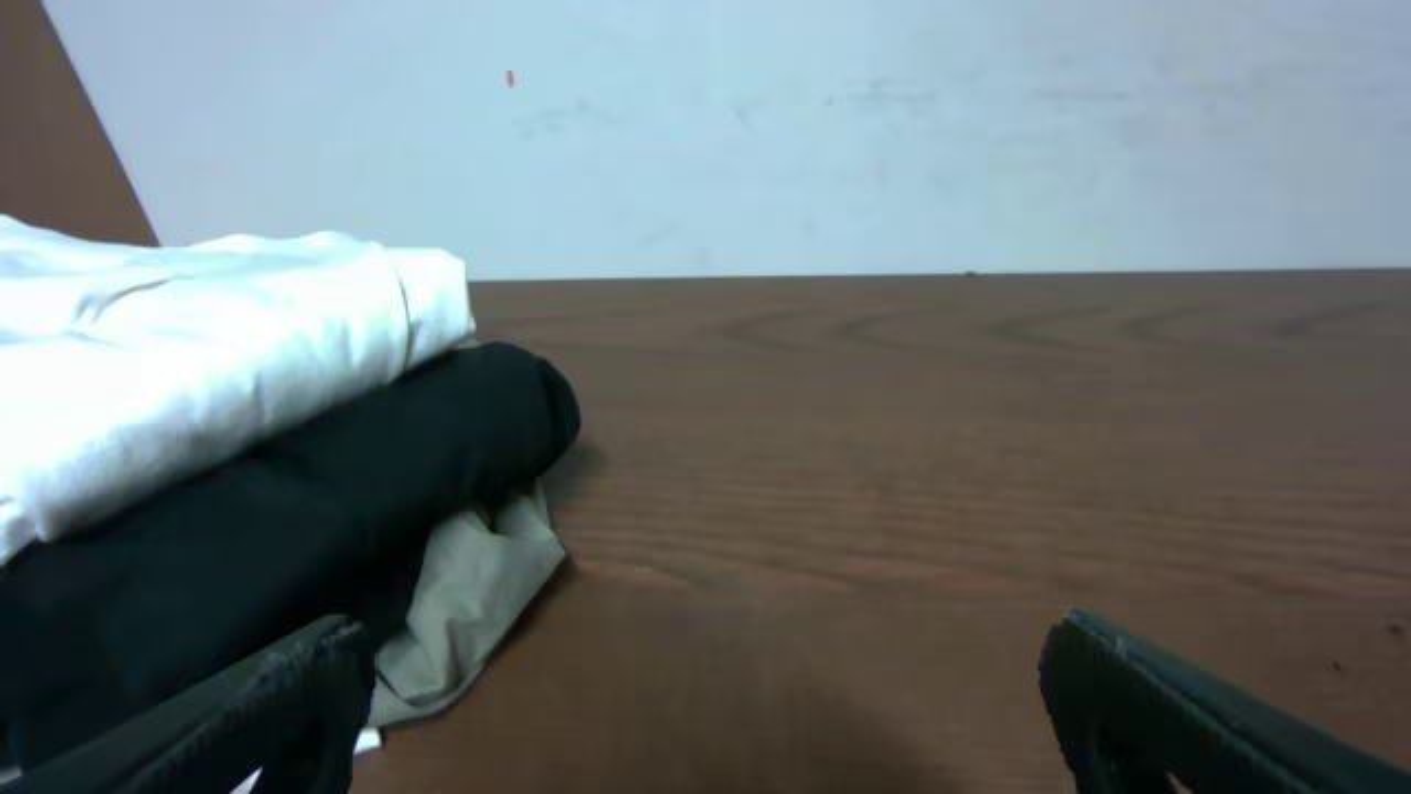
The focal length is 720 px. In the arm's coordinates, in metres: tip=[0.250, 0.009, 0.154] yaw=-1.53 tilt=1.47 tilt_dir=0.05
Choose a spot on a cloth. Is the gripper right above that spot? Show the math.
Cloth: at (179, 349)
Where the gripper would land: below the image
Offset right in the image ≈ -0.179 m
Offset up in the image ≈ 0.146 m
Image right, in the arm's axes = (cos(yaw), sin(yaw)) = (cos(-1.53), sin(-1.53)) = (0.041, -0.999)
Image up, in the arm's axes = (-sin(yaw), cos(yaw)) = (0.999, 0.041)
Move = offset right · image right + offset up · image up = -0.179 · (0.041, -0.999) + 0.146 · (0.999, 0.041) = (0.139, 0.185) m
New position = tip + move = (0.250, 0.009) + (0.139, 0.185) = (0.389, 0.194) m
Distance to move = √(0.139² + 0.185²) = 0.231 m
Lined up (within 0.02 m)? 0.231 ≥ 0.02, so no
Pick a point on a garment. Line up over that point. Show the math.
Garment: at (492, 559)
Where the gripper would land: below the image
Offset right in the image ≈ -0.089 m
Offset up in the image ≈ 0.141 m
Image right, in the arm's axes = (cos(yaw), sin(yaw)) = (cos(-1.53), sin(-1.53)) = (0.041, -0.999)
Image up, in the arm's axes = (-sin(yaw), cos(yaw)) = (0.999, 0.041)
Move = offset right · image right + offset up · image up = -0.089 · (0.041, -0.999) + 0.141 · (0.999, 0.041) = (0.137, 0.095) m
New position = tip + move = (0.250, 0.009) + (0.137, 0.095) = (0.387, 0.104) m
Distance to move = √(0.137² + 0.095²) = 0.167 m
Lined up already (within 0.02 m)? 0.167 ≥ 0.02, so no
